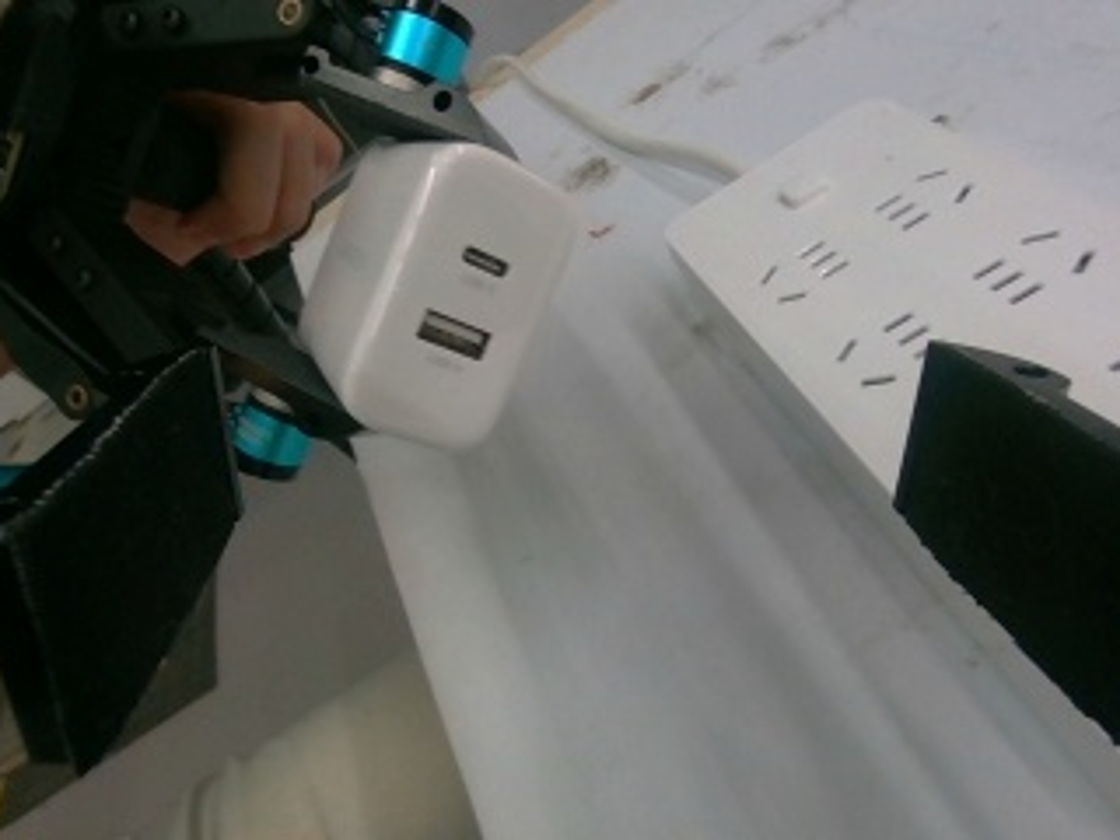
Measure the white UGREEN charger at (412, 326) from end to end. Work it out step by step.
Physical span ≈ 4.8 cm
Edges: (368, 426), (490, 151)
Span in pixels = √((490 − 368)² + (426 − 151)²) = 301 px
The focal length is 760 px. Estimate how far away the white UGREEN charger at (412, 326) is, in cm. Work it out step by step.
Distance = focal length × physical span / span in pixels = 760 × 4.8 / 301 = 12.1 cm
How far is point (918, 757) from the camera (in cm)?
16.0
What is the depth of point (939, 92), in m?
0.291
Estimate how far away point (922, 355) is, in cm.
18.7
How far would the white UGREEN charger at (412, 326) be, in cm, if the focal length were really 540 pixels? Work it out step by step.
Distance = focal length × physical span / span in pixels = 540 × 4.8 / 301 = 8.6 cm
